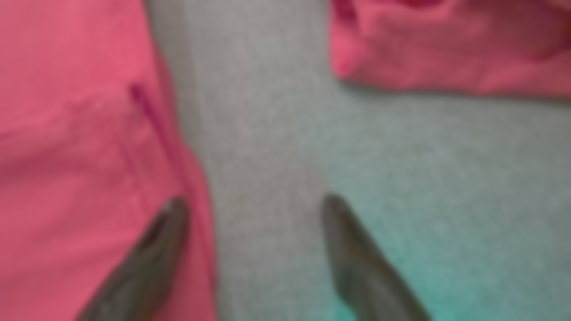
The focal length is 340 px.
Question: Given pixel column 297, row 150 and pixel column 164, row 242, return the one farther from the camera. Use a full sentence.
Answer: Comparing how far pixel column 297, row 150 and pixel column 164, row 242 are from the camera, the farther is pixel column 297, row 150.

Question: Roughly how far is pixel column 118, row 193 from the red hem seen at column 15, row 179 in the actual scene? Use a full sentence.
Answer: From pixel column 118, row 193 to the red hem seen at column 15, row 179 it is 3.4cm.

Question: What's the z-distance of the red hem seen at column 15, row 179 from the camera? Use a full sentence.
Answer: The camera's distance to the red hem seen at column 15, row 179 comes out to 9.5cm.

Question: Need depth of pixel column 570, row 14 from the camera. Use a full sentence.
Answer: The distance between the lens and pixel column 570, row 14 is 12.4cm.

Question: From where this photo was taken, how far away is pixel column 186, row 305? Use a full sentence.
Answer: The estimated depth of pixel column 186, row 305 from the camera is 8.3cm.

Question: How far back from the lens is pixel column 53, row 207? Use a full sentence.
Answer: From the look of it, pixel column 53, row 207 is 9.3cm from the camera.

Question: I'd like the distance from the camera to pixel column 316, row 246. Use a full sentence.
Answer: Relative to the camera, pixel column 316, row 246 sits at a depth of 9.8cm.

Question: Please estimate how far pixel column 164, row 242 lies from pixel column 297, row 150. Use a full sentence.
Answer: Pixel column 164, row 242 and pixel column 297, row 150 sit about 5.2cm from each other.

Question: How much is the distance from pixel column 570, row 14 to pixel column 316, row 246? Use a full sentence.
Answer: As the crow flies, pixel column 570, row 14 to pixel column 316, row 246 is 11.8cm.

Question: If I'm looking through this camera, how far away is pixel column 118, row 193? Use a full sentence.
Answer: Relative to the camera, pixel column 118, row 193 sits at a depth of 9.7cm.

